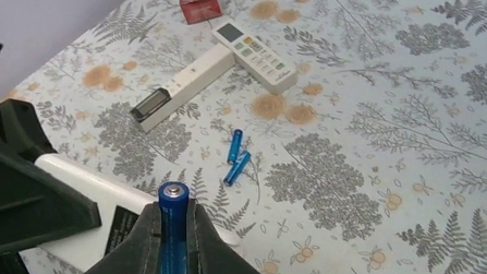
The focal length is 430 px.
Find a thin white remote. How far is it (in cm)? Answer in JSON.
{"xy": [278, 75], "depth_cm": 50.4}
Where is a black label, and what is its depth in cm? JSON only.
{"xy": [125, 219], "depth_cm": 21.6}
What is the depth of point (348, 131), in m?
0.452
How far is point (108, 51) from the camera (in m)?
0.678
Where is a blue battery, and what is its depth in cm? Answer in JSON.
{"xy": [173, 193], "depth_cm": 13.9}
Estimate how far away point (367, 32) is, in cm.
52.1
